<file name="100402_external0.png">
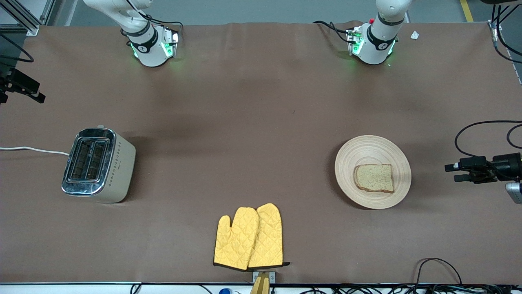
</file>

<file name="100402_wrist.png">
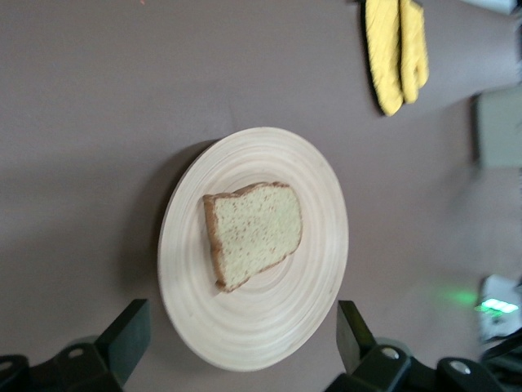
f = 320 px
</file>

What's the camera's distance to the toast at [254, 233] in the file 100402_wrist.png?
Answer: 0.395 m
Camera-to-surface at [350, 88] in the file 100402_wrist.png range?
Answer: 0.579 m
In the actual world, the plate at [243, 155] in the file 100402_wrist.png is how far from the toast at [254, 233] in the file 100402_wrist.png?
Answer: 0.097 m
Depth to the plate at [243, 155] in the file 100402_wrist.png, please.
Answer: 0.384 m
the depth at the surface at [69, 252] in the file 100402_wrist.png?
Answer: 0.293 m
